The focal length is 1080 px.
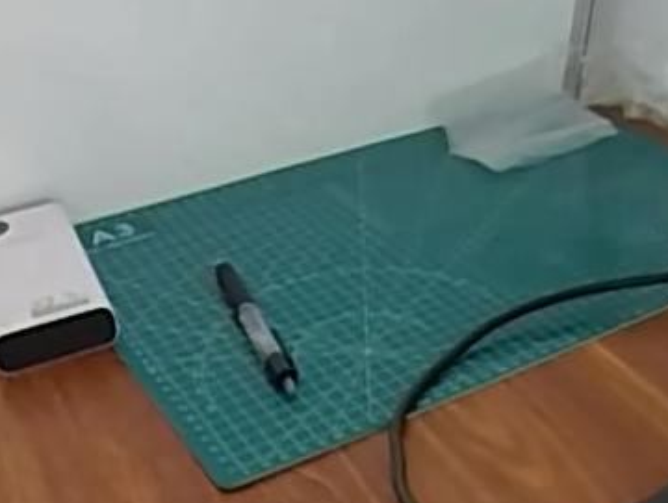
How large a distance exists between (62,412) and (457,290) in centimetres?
23.5

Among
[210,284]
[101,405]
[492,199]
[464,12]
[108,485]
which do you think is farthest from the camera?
[464,12]

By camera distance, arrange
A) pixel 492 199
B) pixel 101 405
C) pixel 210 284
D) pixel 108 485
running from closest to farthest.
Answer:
pixel 108 485, pixel 101 405, pixel 210 284, pixel 492 199

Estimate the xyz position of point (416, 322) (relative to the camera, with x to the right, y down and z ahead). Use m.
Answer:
(0.048, 0.041, 0.629)

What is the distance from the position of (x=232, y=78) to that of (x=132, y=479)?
1.613 ft

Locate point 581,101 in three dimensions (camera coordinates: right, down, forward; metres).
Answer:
(0.210, -0.127, 0.904)

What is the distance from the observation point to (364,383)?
1.895 ft

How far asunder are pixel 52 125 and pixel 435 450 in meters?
0.719

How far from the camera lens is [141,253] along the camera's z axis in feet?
2.393

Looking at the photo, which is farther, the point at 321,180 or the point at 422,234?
the point at 321,180

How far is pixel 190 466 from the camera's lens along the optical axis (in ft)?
1.722

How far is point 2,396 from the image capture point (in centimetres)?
60.3

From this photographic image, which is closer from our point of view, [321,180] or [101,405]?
[101,405]

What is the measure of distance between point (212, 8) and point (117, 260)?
0.213 meters

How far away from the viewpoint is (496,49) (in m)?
0.947

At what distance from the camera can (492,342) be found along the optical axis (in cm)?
60.1

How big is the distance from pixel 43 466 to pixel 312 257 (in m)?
0.220

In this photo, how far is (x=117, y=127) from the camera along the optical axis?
1094 millimetres

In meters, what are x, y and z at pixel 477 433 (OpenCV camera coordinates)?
(0.071, 0.090, 0.538)

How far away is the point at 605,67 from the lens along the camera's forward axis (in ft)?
2.958

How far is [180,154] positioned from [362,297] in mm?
516

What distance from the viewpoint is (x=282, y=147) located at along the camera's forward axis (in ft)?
3.500

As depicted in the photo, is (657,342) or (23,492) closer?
(23,492)
